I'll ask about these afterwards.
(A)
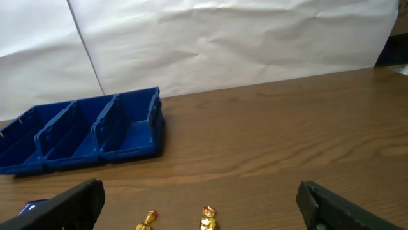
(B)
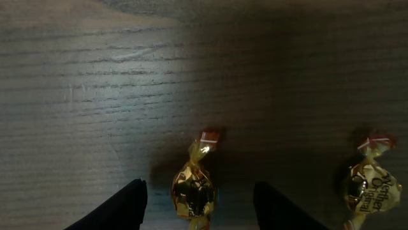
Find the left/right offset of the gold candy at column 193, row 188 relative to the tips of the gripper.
0.4 cm to the left
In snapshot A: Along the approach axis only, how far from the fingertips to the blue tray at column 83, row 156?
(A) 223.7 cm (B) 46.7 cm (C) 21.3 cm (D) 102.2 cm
(C) 21.3 cm
